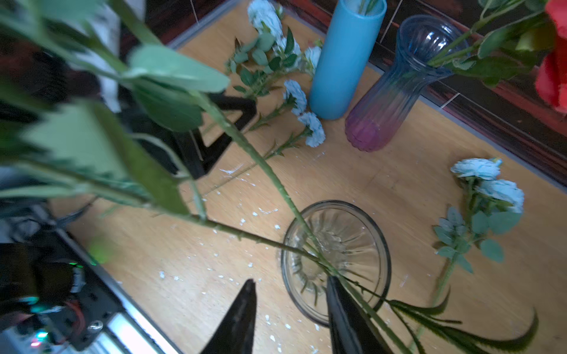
### camera to the spot at (406, 109) distance pls
34.5 cm

### Straight-line distance, the spot at (253, 197) to the spot at (70, 233)?
32.6 cm

### nearer the camera? the spot at (421, 74) or the spot at (208, 167)
The spot at (208, 167)

### Who's farther from the camera here, the spot at (368, 40) or the spot at (490, 257)?
The spot at (490, 257)

### Give me the depth of the spot at (253, 197).
40.1 cm

